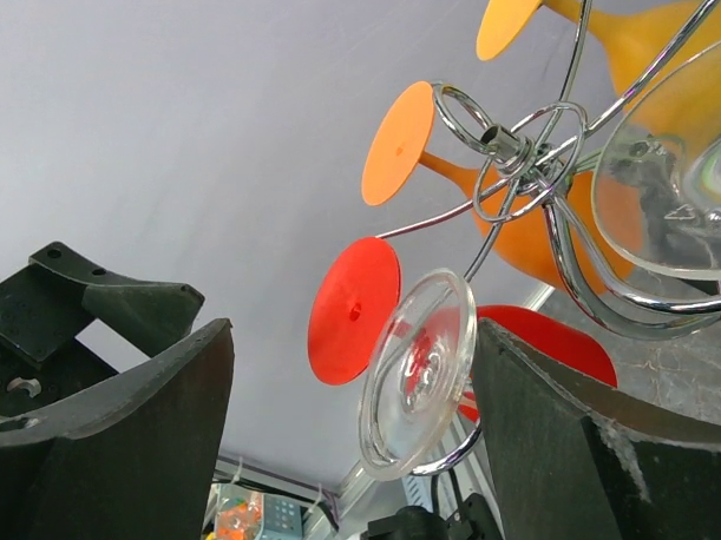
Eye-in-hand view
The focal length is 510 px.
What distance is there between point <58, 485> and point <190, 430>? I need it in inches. 1.9
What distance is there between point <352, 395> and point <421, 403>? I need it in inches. 24.1
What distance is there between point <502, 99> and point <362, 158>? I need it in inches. 6.9
